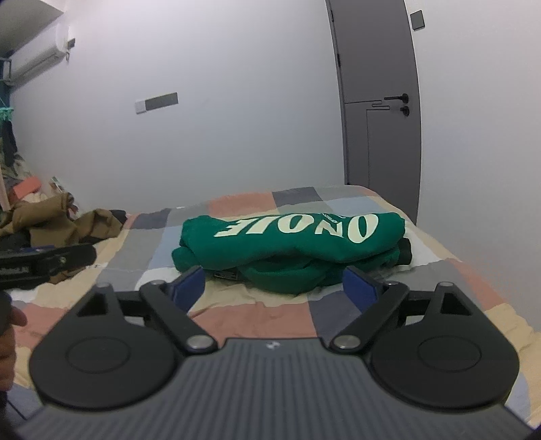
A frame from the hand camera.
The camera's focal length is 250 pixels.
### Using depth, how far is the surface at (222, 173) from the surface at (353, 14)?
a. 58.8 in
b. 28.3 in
a

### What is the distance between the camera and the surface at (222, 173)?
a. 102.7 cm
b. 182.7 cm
b

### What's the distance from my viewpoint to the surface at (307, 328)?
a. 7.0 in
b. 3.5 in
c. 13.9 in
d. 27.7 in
c

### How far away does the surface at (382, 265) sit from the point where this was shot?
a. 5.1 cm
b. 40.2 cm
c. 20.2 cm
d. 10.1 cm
b

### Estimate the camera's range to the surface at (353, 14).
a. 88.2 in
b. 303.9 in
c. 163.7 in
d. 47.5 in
d

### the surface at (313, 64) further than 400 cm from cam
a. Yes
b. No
b

